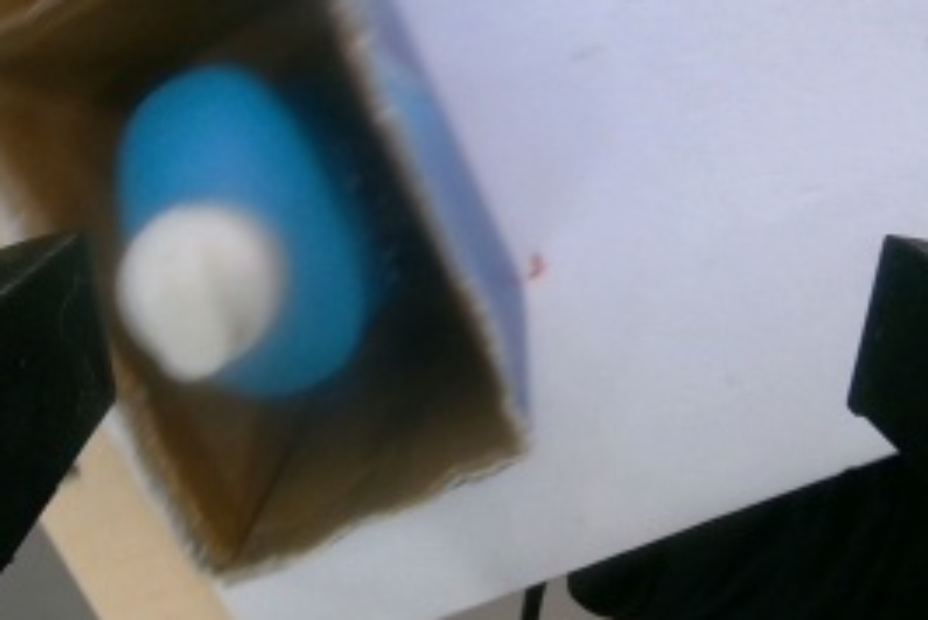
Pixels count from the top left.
- For this image, determine the depth of the white cap.
a. 14.4 centimeters
b. 1.6 centimeters
c. 3.3 centimeters
d. 6.9 centimeters
- a
- narrower than 8.3 centimeters, the white cap?
a. No
b. Yes
- b
- Distance of the white cap at (197, 292) relative to the blue bottle at (257, 278)? (Unit: cm)
- 1.3 centimeters.
- Find the depth of the blue bottle.
a. 8.4 centimeters
b. 15.2 centimeters
- b
